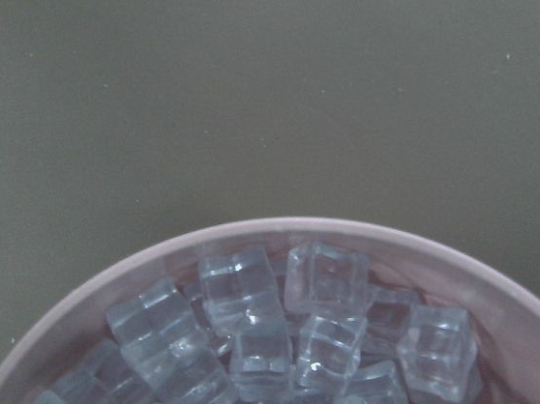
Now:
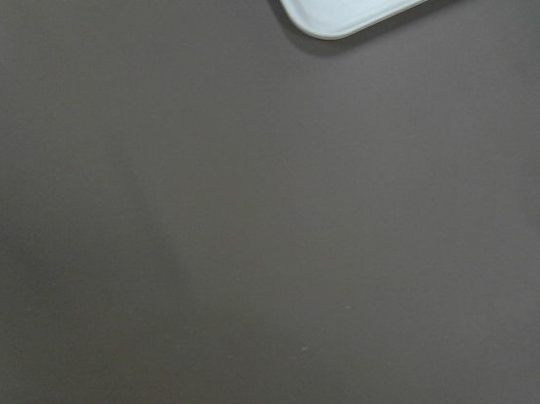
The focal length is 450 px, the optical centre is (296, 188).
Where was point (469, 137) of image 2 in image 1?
out of view
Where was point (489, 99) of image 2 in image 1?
out of view
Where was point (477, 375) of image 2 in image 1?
out of view
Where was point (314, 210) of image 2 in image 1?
out of view
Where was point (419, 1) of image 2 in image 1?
out of view
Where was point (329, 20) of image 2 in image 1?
out of view
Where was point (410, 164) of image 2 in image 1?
out of view
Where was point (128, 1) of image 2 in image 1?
out of view
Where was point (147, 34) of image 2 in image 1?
out of view
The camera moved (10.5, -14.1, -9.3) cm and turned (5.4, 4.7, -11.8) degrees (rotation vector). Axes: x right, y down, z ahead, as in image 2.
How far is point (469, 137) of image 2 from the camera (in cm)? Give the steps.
Match in image 1: out of view, so can't triangulate
Depth ≈ 34.0 cm
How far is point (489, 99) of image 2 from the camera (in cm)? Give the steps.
Match in image 1: out of view, so can't triangulate
Depth ≈ 34.4 cm
